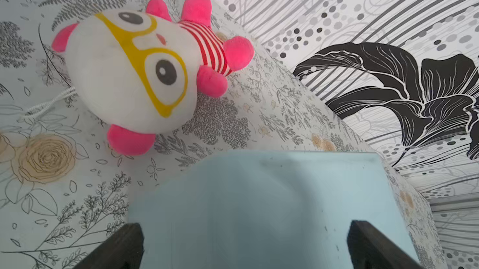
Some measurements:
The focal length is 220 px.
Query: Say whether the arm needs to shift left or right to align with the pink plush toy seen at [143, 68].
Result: left
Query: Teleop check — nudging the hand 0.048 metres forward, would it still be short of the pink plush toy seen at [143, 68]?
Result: yes
